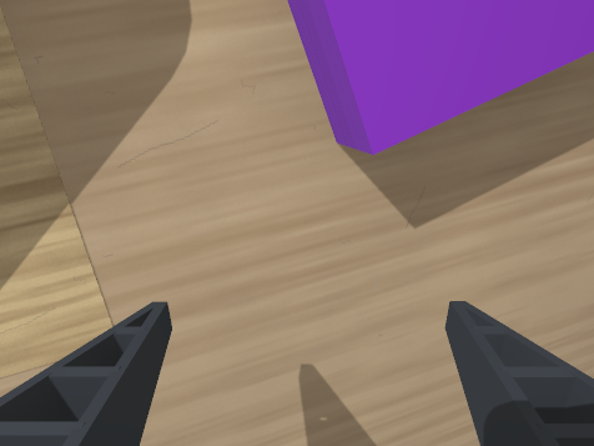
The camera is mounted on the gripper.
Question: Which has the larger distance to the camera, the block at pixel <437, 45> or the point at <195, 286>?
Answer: The point at <195, 286>.

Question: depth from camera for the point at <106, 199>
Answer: 16 cm.

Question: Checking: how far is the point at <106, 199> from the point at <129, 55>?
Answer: 5 cm.

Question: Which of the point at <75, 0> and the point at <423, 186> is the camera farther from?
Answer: The point at <423, 186>.

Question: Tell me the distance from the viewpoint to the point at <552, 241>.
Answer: 22 cm.

